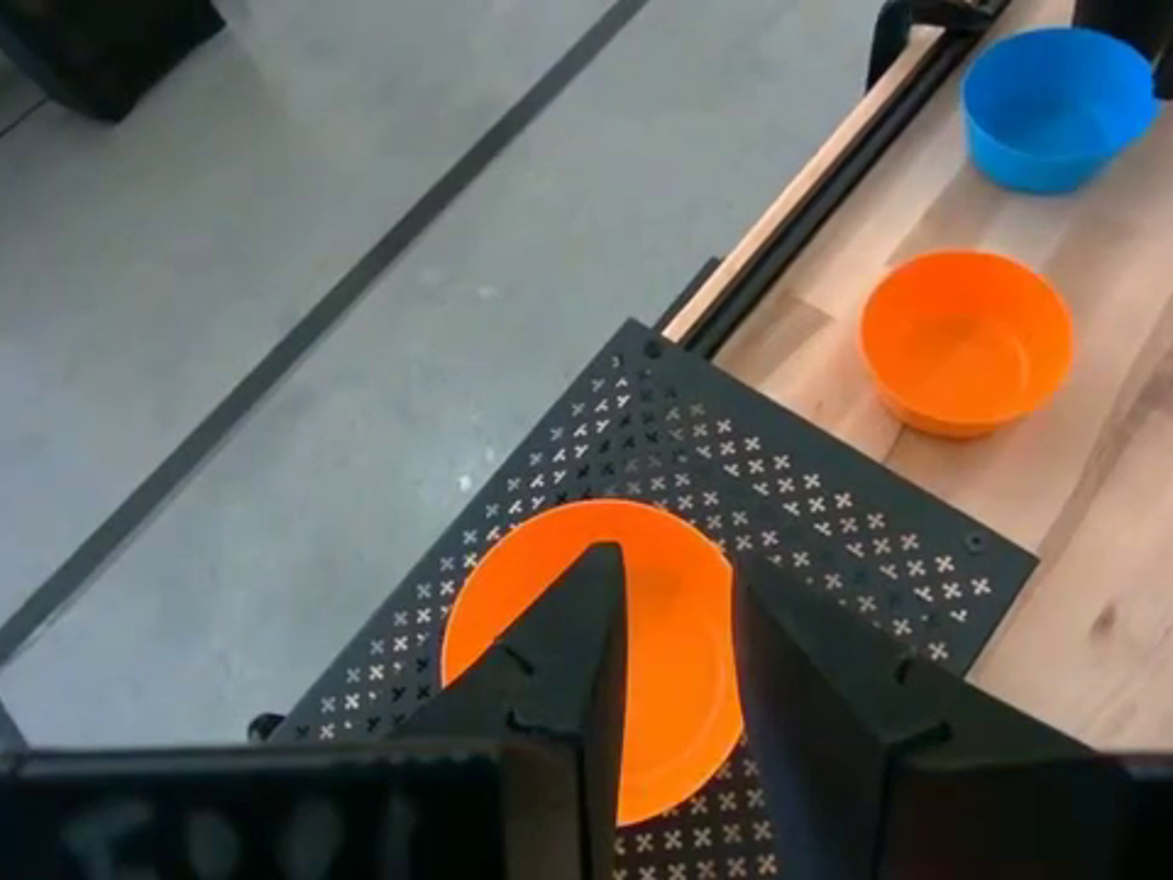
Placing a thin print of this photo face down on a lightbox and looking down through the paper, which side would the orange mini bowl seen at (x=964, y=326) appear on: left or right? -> Left.
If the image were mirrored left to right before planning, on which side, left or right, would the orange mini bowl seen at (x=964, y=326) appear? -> Left.
